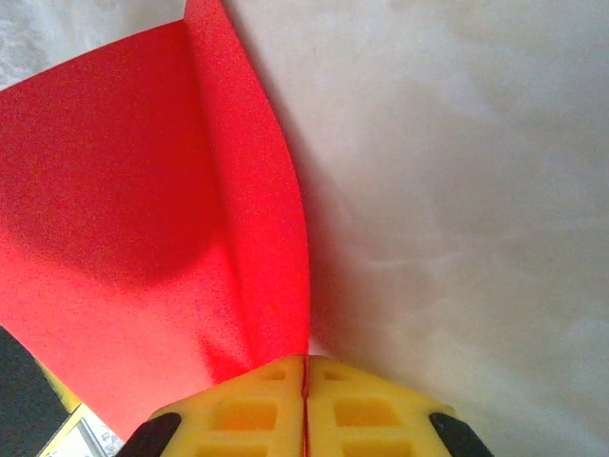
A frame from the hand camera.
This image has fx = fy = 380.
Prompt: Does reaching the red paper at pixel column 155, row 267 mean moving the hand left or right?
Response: left

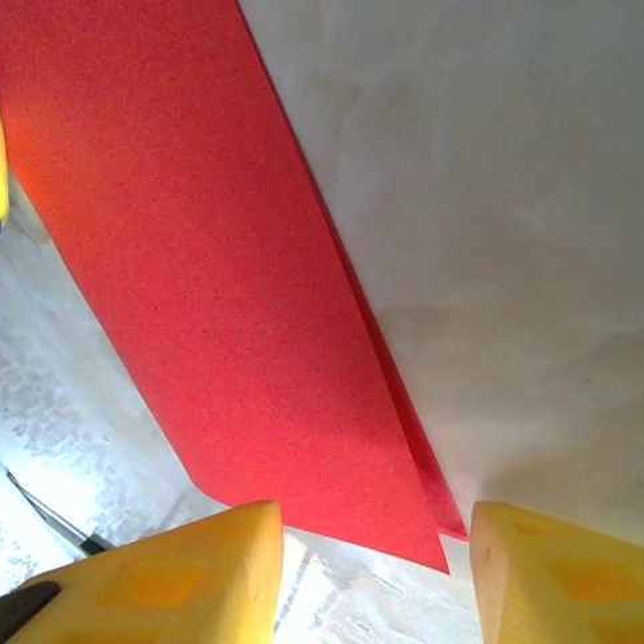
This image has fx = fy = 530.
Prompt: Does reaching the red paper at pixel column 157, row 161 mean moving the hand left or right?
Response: left

